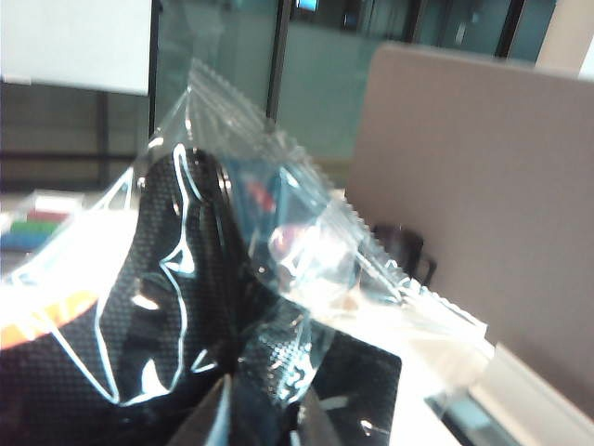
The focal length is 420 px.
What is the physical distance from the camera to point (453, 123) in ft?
1.876

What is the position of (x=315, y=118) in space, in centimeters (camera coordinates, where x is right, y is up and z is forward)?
(9.4, 76.1, 311.7)

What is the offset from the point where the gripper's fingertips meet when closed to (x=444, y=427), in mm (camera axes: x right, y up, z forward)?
(153, -172, 335)

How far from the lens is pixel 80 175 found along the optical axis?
2445 mm

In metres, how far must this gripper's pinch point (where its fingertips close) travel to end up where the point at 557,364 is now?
0.472

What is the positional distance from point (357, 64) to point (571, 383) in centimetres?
295.5

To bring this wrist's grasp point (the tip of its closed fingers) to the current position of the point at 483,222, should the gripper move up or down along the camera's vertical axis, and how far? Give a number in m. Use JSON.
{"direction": "up", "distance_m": 0.036}

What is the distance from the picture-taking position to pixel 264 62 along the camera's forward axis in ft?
9.155

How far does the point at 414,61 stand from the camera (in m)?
0.636

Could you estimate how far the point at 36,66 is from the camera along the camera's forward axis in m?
2.030

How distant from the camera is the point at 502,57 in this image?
327.7 centimetres

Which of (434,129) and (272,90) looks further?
(272,90)

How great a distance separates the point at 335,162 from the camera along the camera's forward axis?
333.3 centimetres

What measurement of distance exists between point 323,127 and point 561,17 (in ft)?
5.214

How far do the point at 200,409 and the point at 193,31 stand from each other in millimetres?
2789

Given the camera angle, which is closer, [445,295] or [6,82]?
[445,295]

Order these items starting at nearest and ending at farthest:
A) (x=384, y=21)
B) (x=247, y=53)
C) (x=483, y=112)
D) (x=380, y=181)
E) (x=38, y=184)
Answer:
(x=483, y=112) → (x=380, y=181) → (x=38, y=184) → (x=247, y=53) → (x=384, y=21)

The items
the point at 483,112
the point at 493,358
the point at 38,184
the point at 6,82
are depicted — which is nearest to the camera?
the point at 493,358

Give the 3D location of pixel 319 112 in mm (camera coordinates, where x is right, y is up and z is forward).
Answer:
(128, 801, 3114)

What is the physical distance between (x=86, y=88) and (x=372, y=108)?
2.079 meters

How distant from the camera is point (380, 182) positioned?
0.721 m

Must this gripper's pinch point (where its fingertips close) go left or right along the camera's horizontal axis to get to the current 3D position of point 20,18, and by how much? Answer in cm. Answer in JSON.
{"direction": "left", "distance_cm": 128.1}

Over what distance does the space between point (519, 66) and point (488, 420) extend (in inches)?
15.54

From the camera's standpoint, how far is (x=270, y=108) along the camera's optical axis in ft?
9.603

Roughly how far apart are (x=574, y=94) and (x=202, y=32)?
2.516 metres

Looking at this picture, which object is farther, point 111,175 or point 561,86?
point 111,175

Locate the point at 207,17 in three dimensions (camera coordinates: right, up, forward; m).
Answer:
(-0.570, 1.225, 2.546)
